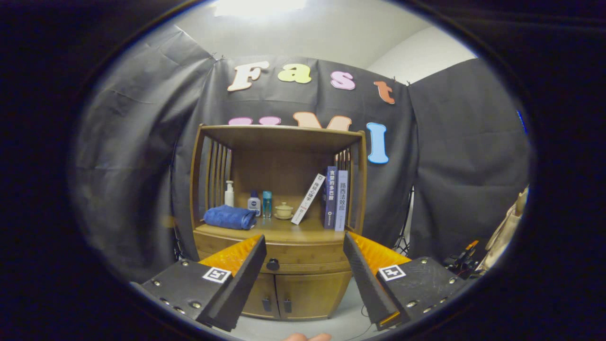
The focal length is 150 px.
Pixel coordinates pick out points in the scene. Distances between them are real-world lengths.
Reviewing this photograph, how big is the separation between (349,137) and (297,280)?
0.579 m

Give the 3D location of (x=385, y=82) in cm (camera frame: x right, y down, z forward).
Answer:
(68.0, -93.9, 96.7)

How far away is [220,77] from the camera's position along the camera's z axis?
718 mm

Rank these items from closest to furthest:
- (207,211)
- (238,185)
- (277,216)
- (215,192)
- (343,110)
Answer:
(207,211) → (215,192) → (277,216) → (238,185) → (343,110)

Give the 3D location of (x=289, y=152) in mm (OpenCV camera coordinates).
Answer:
(-90, -141, 785)

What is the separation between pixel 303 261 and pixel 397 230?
94.4 cm

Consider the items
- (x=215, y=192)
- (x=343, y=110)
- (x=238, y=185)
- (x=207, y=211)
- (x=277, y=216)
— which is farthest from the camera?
(x=343, y=110)

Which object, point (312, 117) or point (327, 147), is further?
point (312, 117)

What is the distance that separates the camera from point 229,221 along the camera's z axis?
44.8 cm

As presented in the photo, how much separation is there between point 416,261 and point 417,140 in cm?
125.4

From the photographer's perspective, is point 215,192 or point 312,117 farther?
point 312,117

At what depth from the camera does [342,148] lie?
25.51 inches

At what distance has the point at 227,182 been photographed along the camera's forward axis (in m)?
0.640

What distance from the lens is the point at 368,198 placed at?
0.883 meters

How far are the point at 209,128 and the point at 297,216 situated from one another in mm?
501

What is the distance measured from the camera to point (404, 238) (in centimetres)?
101.3

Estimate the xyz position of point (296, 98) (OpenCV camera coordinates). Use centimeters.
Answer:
(-6.6, -53.4, 81.7)

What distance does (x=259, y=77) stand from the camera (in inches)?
31.25

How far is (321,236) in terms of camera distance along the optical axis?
0.474 meters

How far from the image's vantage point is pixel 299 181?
0.785 metres

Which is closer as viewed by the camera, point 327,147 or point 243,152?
point 327,147

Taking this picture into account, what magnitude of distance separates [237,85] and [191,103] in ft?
1.073
